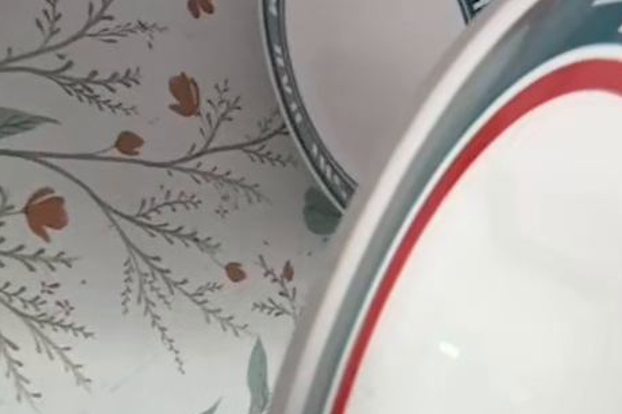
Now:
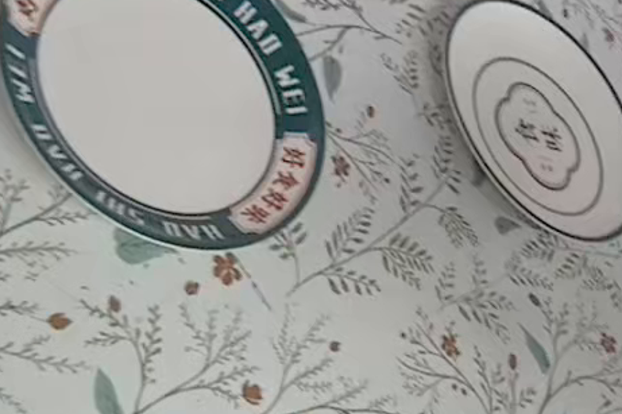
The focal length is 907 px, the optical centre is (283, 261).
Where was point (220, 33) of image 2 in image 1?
[449, 10]
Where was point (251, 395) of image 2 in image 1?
out of view
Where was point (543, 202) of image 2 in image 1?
out of view
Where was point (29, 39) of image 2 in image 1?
out of view
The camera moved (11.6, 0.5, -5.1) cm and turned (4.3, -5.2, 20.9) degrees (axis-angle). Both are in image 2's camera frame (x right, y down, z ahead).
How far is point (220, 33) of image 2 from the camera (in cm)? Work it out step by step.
In image 1: (449, 10)
Lens distortion: small, but non-square pixels can throw off triangulation
Estimated depth ≈ 50.0 cm
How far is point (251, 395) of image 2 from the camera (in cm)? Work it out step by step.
In image 1: out of view, so can't triangulate
Estimated depth ≈ 42.9 cm
